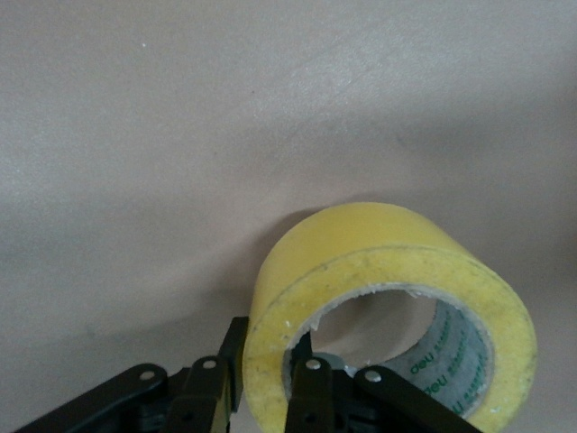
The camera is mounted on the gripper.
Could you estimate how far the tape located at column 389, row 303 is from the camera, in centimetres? Roughly 19.8 cm.
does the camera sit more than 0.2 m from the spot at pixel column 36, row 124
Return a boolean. False
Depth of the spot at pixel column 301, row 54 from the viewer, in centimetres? Roughly 16.5 cm.
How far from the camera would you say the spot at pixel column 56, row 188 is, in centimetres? Roughly 15.6 cm.
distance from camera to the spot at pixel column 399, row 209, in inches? Roughly 6.5 in.
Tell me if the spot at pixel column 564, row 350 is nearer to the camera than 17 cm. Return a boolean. False
